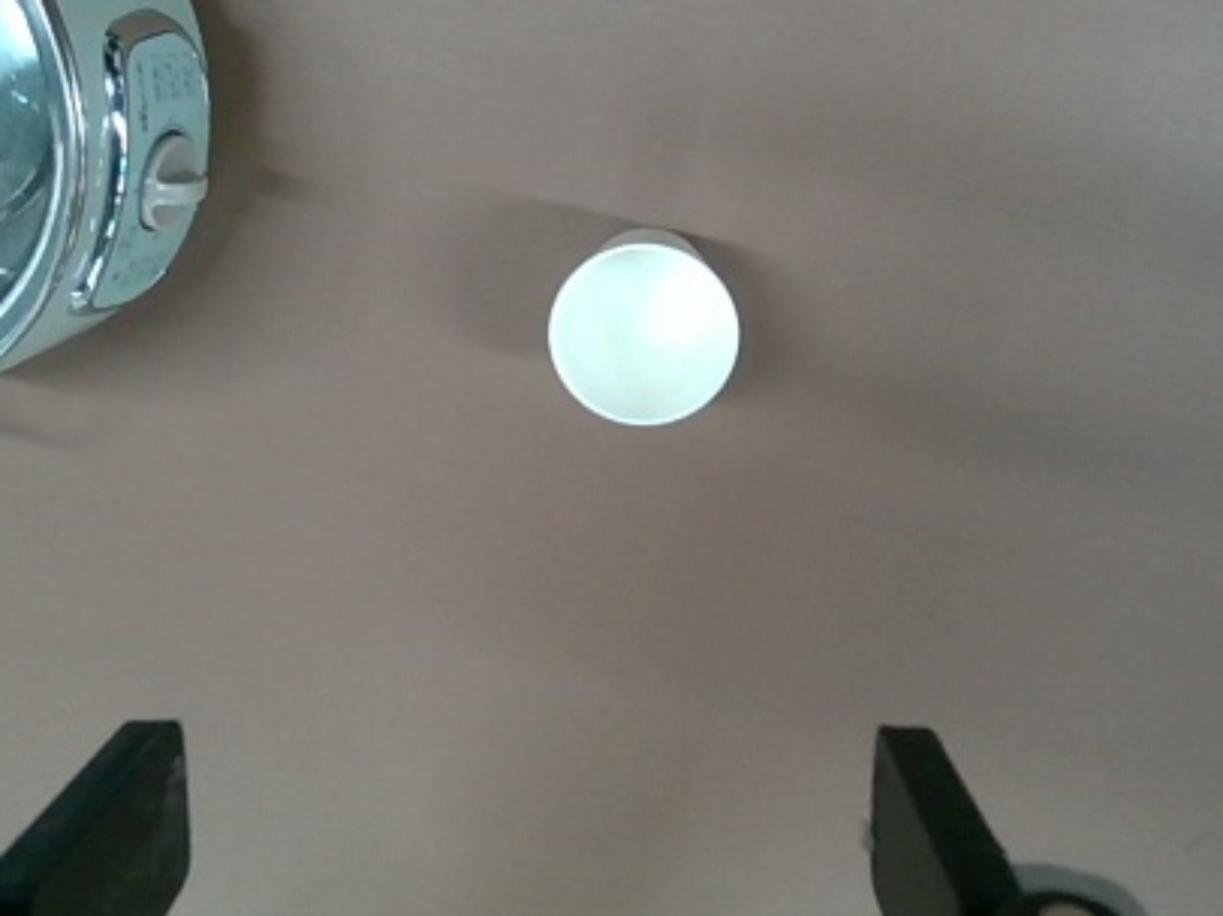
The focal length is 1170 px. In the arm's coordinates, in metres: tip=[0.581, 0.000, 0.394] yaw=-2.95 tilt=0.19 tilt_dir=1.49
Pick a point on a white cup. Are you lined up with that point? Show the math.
White cup: at (643, 332)
Where the gripper would land: (617, 288)
Error right in the picture ≈ 0.010 m
Error up in the picture ≈ -0.019 m
Picture right, in the arm's axes = (cos(yaw), sin(yaw)) = (cos(-2.95), sin(-2.95)) = (-0.982, -0.190)
Picture up, in the arm's axes = (-sin(yaw), cos(yaw)) = (0.190, -0.982)
Move = error right × picture right + error up × picture up = 0.010 × (-0.982, -0.190) + (-0.019) × (0.190, -0.982) = (-0.013, 0.017) m
Target = tip + move = (0.581, 0.000) + (-0.013, 0.017) = (0.568, 0.017) m
Distance to move = √((-0.013)² + 0.017²) = 0.021 m
Lined up (within 0.02 m)? 0.021 ≥ 0.02, so no
